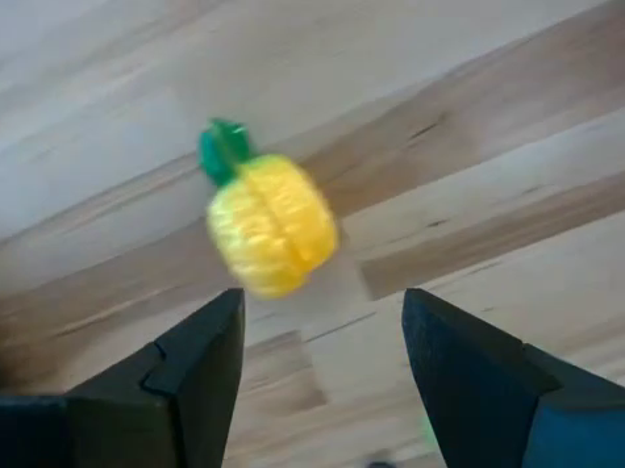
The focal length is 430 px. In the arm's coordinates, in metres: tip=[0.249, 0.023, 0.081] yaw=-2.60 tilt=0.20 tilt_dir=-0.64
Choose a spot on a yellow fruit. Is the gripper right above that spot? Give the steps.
Yellow fruit: pixel (270, 222)
Where the gripper would land: (332, 258)
Gap right in the image ≈ -0.025 m
Gap up in the image ≈ 0.015 m
Image right, in the arm's axes = (cos(yaw), sin(yaw)) = (cos(-2.60), sin(-2.60)) = (-0.857, -0.516)
Image up, in the arm's axes = (-sin(yaw), cos(yaw)) = (0.516, -0.857)
Move = gap right × image right + gap up × image up = -0.025 × (-0.857, -0.516) + 0.015 × (0.516, -0.857) = (0.029, 0.000) m
Goal = tip + move = (0.249, 0.023) + (0.029, 0.000) = (0.278, 0.023) m
Distance to move = √(0.029² + 0.000²) = 0.029 m
Lined up (within 0.02 m)? 0.029 ≥ 0.02, so no
